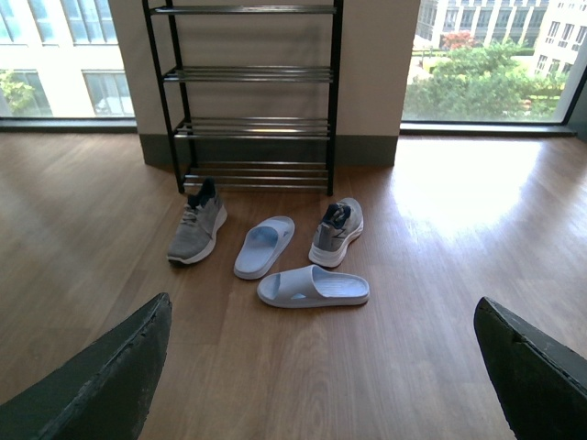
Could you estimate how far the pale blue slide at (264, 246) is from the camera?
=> Its depth is about 36.5 inches.
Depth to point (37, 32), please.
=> The camera is 61.4 inches from point (37, 32).
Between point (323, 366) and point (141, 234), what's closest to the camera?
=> It's point (323, 366).
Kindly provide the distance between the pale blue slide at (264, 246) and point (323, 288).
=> roughly 8.0 inches
